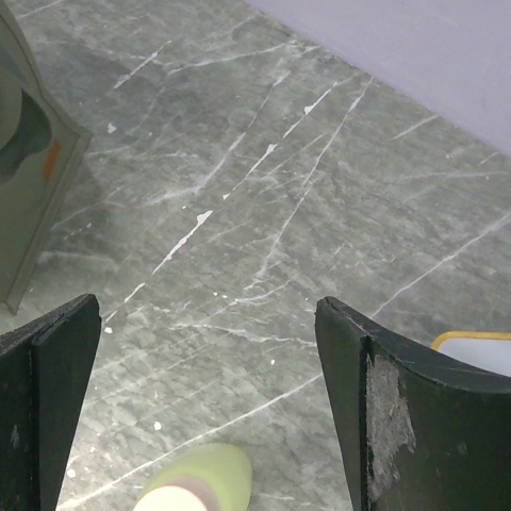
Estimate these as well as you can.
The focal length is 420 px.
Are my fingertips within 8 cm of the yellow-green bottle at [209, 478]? No
